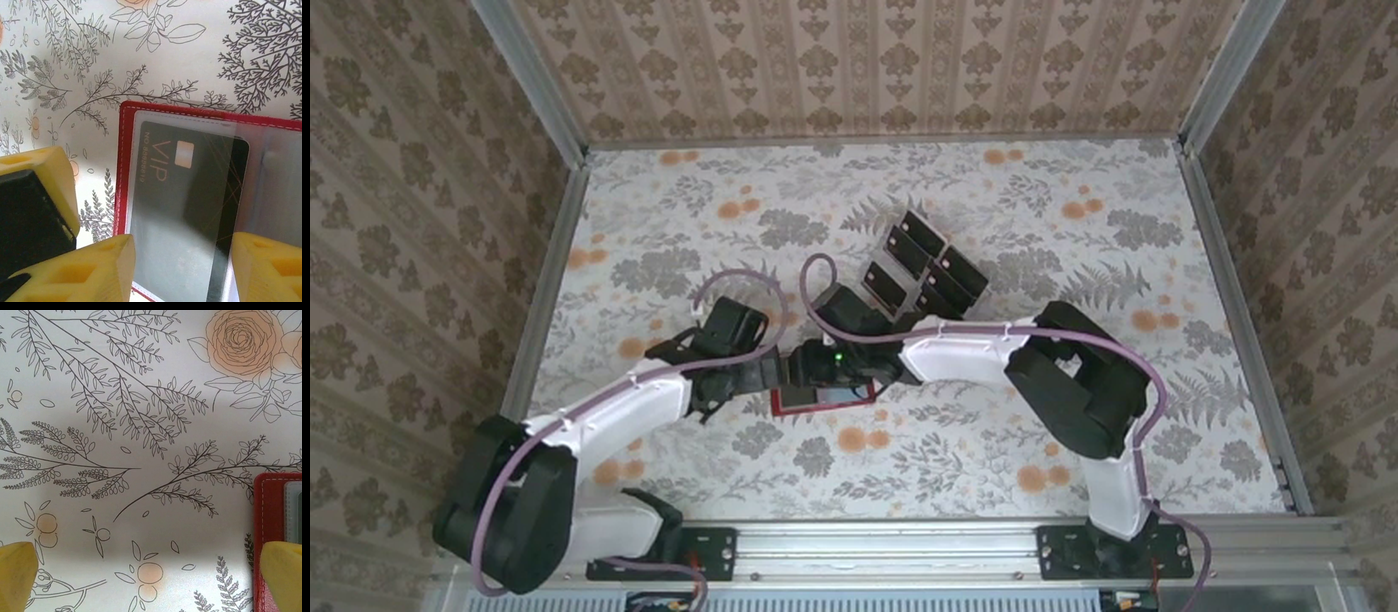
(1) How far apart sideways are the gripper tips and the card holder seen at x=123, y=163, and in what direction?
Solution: Estimate: 32 mm left.
